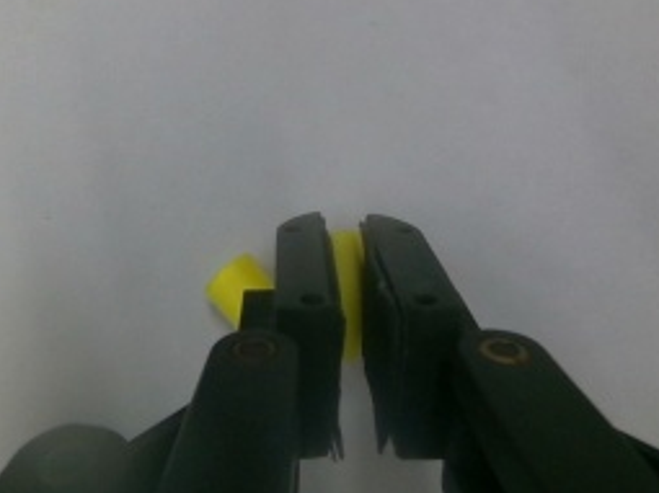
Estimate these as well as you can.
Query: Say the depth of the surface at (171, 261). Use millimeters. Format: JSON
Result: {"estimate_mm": 126}
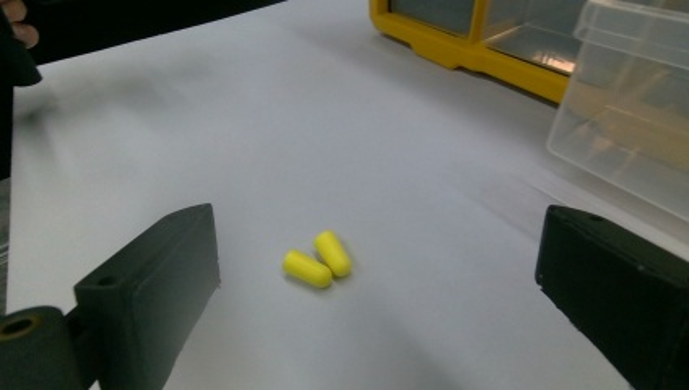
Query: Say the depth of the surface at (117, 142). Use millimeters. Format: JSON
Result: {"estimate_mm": 285}
